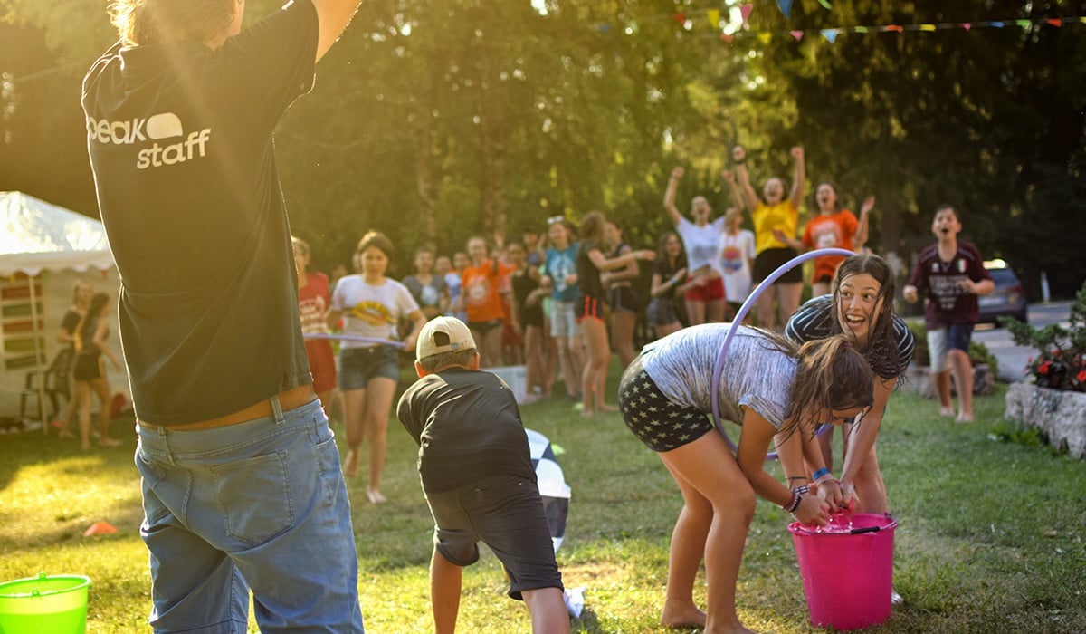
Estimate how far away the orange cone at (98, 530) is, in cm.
748.4
